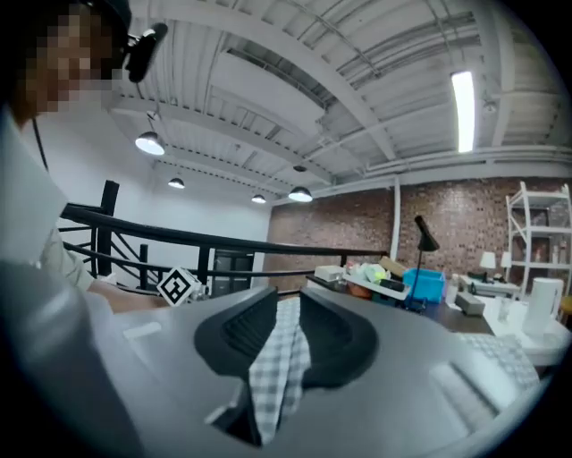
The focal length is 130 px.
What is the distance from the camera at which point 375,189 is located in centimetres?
276.9

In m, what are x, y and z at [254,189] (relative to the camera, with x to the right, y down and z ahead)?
(-1.659, -1.608, 6.352)

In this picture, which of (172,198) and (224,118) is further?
(172,198)

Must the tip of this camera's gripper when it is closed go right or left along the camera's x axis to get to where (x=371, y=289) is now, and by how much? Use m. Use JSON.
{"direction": "right", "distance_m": 0.491}

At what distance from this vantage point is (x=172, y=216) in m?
4.522

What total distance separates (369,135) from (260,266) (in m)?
7.013

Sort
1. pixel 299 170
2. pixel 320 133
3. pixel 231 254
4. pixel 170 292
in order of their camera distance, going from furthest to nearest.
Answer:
pixel 231 254 → pixel 299 170 → pixel 320 133 → pixel 170 292

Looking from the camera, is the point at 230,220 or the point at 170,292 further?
the point at 230,220

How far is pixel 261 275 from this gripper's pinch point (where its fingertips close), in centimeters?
90.1

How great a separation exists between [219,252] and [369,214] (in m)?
6.214

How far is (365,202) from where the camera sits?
2971mm

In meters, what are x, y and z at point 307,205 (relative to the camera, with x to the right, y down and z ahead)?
(0.691, -0.607, 4.759)

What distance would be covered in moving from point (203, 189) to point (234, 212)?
1.712m

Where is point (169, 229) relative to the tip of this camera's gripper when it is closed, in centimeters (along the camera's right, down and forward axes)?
(-63.2, -1.4, 48.1)

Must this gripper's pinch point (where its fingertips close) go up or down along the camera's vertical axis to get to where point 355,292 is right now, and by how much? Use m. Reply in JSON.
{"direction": "down", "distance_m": 0.369}

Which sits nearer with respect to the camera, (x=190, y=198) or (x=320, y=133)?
(x=320, y=133)

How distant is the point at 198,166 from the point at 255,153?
2928 millimetres

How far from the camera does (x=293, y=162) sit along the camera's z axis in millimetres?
3035

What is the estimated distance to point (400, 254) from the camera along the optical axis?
6.884ft

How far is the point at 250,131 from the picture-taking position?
2.440m

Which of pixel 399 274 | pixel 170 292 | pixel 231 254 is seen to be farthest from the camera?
pixel 231 254

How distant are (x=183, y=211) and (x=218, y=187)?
71.04 inches

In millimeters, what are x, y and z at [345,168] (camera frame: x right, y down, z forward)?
(1524, -1437, 3330)

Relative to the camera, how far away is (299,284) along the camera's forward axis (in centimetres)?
433.6

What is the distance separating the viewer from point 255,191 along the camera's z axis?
21.039ft

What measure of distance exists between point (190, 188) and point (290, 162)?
4.518 meters

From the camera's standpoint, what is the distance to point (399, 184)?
2218 mm
